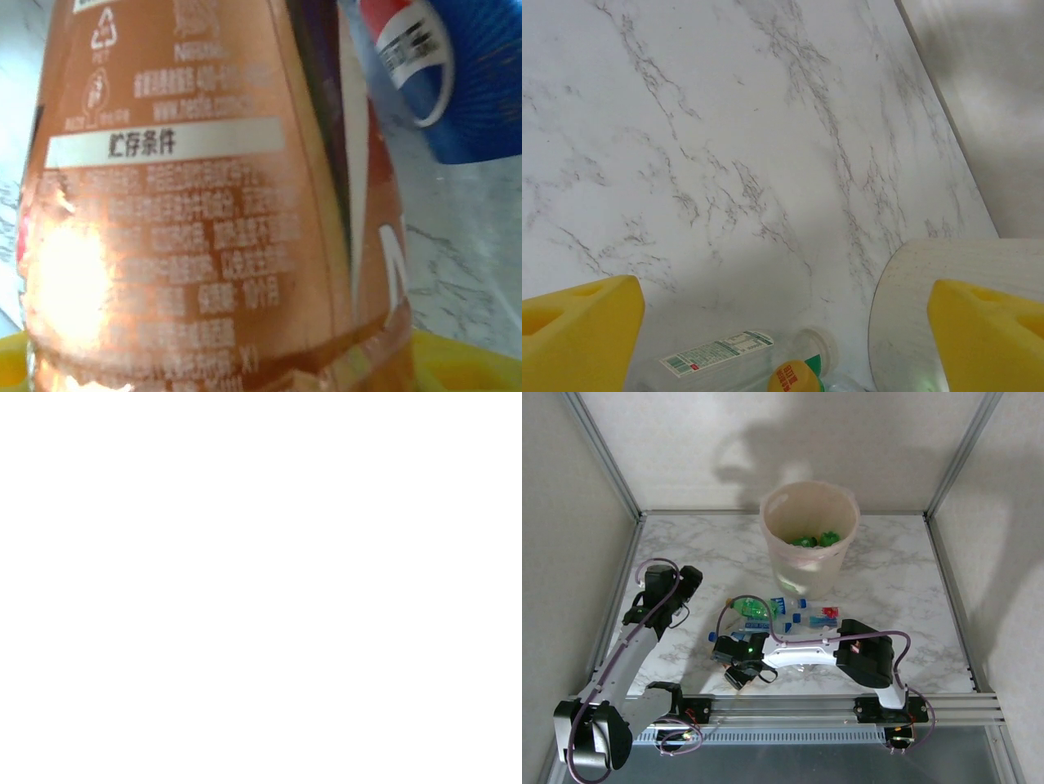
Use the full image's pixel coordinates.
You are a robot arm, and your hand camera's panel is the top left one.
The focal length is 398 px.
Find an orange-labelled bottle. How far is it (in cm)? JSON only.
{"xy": [216, 190], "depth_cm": 5.6}
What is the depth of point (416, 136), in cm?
9.9
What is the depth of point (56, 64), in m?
0.07
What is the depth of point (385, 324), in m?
0.06
